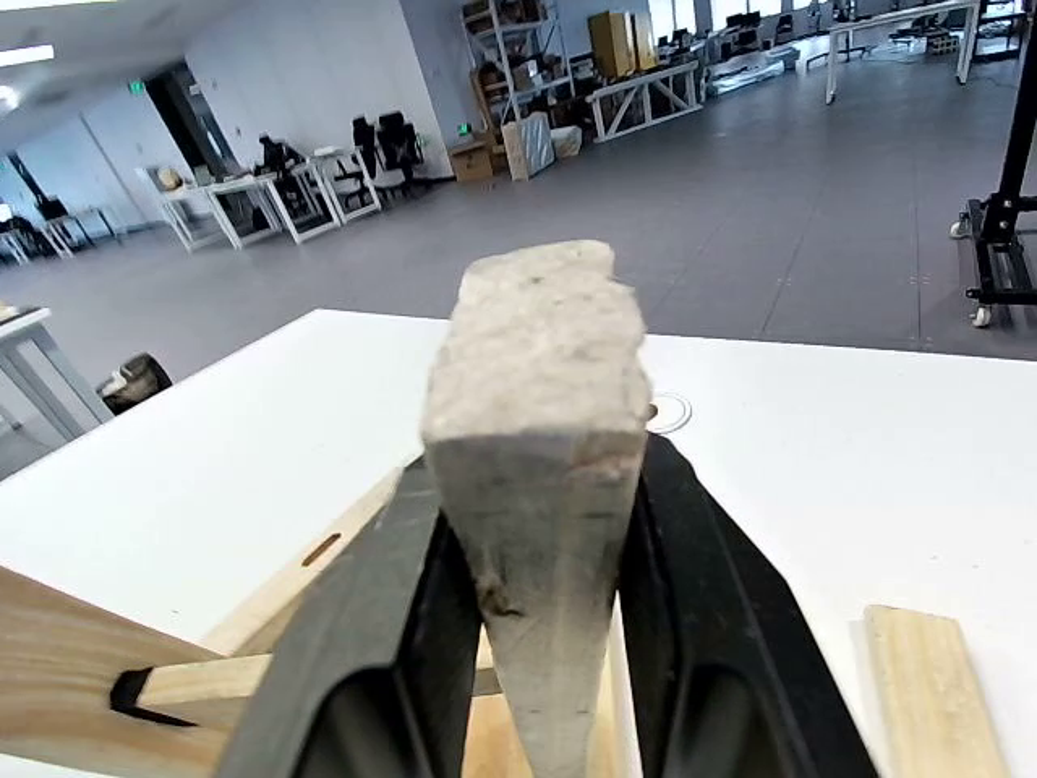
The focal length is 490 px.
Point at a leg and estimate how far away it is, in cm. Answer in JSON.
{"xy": [541, 422], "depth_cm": 5.7}
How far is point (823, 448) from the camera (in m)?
0.307
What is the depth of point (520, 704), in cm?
9.6
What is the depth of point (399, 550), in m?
0.062
